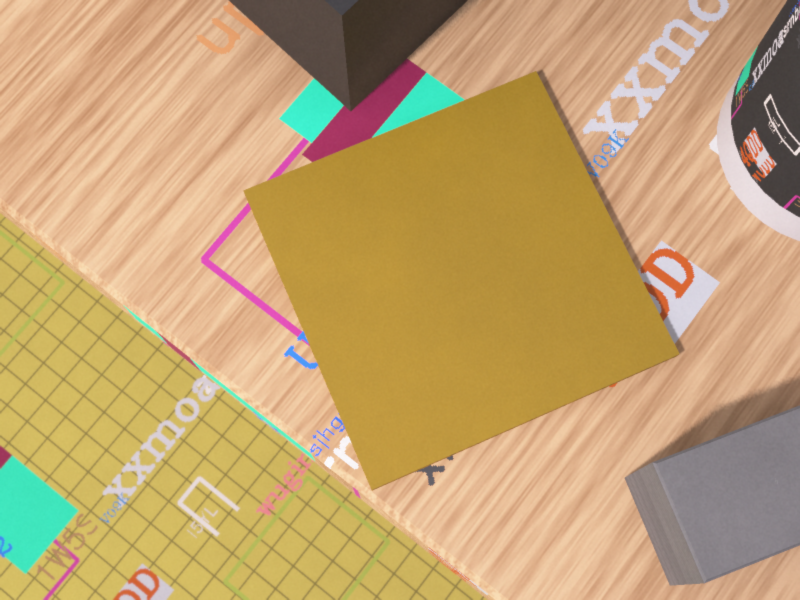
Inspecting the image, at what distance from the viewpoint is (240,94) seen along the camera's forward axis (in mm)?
342

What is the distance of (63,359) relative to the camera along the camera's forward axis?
94.4 cm

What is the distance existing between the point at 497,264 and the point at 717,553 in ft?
0.321

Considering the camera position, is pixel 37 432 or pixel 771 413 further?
pixel 37 432

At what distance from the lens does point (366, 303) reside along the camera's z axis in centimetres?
32.3

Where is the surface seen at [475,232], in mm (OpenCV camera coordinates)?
(21, -19, 328)

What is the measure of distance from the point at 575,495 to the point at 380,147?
11.0 cm

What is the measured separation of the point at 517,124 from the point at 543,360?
6.8 cm

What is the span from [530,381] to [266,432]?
63.3cm

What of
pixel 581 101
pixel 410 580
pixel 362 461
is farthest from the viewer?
pixel 410 580

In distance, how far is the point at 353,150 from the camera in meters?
0.334

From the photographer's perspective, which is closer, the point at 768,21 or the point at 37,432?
the point at 768,21

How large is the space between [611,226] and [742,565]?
101 mm

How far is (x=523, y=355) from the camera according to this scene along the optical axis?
320mm

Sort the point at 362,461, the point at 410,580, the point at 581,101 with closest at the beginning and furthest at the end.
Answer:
the point at 362,461, the point at 581,101, the point at 410,580

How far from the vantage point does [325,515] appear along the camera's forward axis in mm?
915

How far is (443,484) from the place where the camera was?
31.4cm

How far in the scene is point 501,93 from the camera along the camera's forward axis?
0.339 metres

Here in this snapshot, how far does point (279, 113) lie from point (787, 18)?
5.53 inches

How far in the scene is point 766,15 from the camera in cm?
34.9

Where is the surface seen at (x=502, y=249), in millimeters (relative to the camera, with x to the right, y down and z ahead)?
(28, -14, 327)

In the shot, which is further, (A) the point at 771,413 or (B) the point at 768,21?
(B) the point at 768,21

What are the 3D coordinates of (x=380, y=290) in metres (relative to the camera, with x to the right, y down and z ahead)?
(-0.005, -0.003, 0.324)
